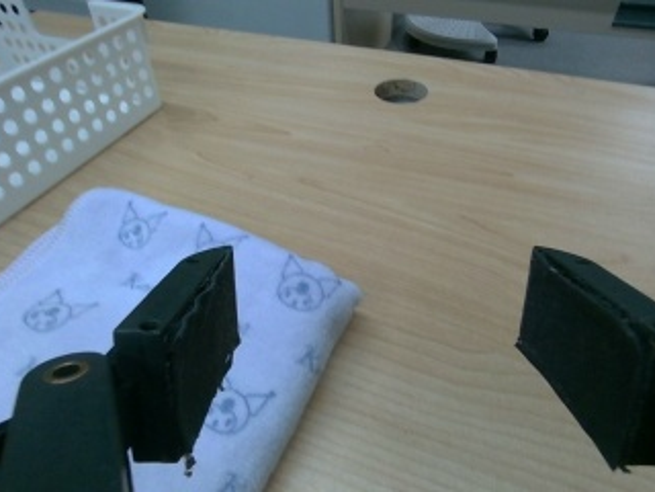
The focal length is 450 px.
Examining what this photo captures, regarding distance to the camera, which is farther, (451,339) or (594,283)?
(451,339)

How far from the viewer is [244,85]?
1.424ft

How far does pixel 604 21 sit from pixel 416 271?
50.56 inches

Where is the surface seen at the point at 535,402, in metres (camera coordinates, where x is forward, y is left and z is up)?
(0.195, -0.093, -0.070)

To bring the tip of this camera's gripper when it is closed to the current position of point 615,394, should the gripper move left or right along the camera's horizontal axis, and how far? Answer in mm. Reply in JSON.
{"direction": "right", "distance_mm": 34}

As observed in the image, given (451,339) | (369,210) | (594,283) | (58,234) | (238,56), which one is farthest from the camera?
(238,56)

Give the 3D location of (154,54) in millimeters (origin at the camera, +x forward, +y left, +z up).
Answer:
(500, 193, 214)

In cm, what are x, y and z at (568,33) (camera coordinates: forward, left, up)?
(190.5, -105.6, 93.0)

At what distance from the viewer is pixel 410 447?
0.185 meters

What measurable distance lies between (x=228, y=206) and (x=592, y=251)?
0.230 meters

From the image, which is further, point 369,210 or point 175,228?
point 369,210

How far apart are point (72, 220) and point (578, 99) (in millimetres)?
403

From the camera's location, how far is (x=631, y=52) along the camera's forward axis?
175.2 centimetres

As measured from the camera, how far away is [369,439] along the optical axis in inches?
7.42

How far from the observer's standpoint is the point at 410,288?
245mm

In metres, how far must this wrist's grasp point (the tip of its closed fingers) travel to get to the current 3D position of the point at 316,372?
0.094

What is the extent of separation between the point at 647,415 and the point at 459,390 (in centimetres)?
14.2

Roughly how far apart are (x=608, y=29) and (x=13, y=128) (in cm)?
138.5

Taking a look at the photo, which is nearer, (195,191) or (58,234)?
(58,234)

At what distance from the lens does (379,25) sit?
1751 millimetres

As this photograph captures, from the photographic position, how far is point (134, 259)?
0.774ft

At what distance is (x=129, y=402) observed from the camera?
0.222ft

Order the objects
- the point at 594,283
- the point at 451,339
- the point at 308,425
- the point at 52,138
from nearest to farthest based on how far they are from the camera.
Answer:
the point at 594,283 < the point at 308,425 < the point at 451,339 < the point at 52,138

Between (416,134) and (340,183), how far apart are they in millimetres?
88

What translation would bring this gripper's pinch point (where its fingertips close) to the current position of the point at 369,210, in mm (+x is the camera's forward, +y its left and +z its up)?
(181, -16, 30)

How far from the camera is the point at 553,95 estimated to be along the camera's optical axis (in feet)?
1.280

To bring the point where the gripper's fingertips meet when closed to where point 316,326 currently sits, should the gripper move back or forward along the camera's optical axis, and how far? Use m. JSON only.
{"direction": "forward", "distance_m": 0.082}
